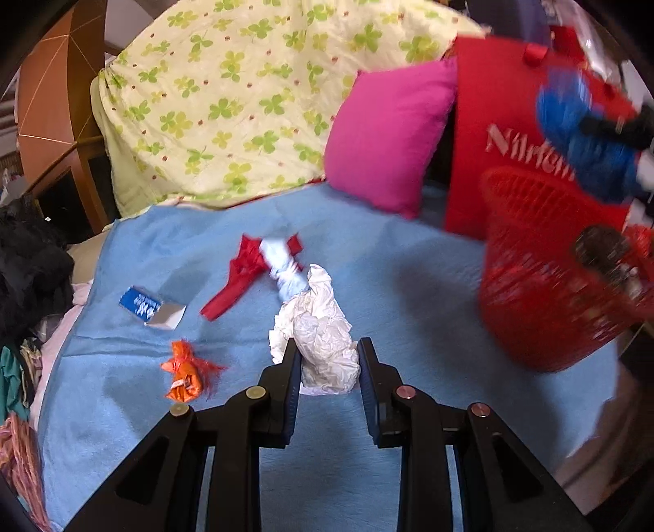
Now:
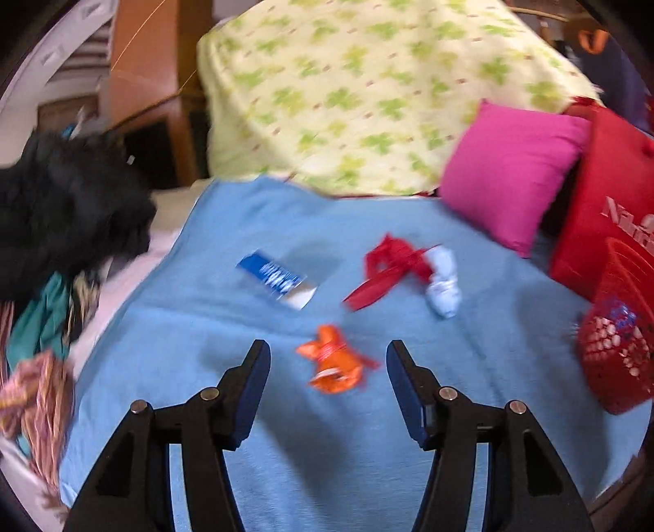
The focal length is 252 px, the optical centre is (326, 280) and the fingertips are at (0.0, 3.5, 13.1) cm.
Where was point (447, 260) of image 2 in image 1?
[279, 250]
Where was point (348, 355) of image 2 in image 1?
[189, 366]
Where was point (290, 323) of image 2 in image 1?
[165, 343]
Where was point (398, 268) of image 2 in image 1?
[251, 269]
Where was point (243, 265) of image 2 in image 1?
[122, 301]
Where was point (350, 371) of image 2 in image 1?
[191, 380]
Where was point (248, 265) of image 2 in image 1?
[125, 301]
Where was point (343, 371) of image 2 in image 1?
[187, 381]
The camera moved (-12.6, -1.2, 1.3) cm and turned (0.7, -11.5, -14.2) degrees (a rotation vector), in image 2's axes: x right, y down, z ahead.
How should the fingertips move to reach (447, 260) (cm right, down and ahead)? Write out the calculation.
In image 1: (279, 250)
Lens distortion: too large to triangulate
Depth by eye ~ 26.1 cm
Right of the camera ~ 13.7 cm
Down from the camera ~ -2.3 cm
Offset = (right, down, depth) - fingertips = (13.7, -2.3, 26.1) - (0.0, 3.5, 13.1) = (13.7, -5.8, 13.0) cm
If I closed now, would that point be between the fingertips? no
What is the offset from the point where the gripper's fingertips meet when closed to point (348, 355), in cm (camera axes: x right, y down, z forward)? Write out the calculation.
In image 1: (189, 366)
Lens distortion: too large to triangulate
Depth by eye ~ 22.0 cm
Right of the camera ~ 2.0 cm
Down from the camera ~ 6.8 cm
Offset = (right, down, depth) - fingertips = (2.0, 6.8, 22.0) - (0.0, 3.5, 13.1) = (2.0, 3.3, 8.9) cm
If I closed now, would that point be between the fingertips? no
